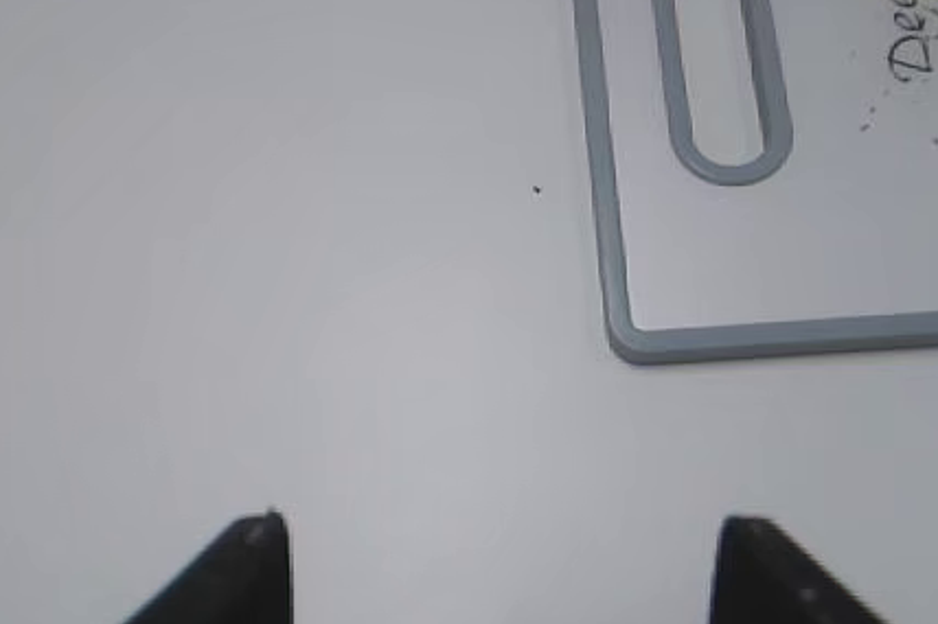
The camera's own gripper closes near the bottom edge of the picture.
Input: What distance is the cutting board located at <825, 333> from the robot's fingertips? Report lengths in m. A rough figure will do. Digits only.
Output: 0.24
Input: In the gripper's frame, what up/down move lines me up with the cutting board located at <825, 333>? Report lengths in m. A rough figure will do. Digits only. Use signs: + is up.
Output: -0.05
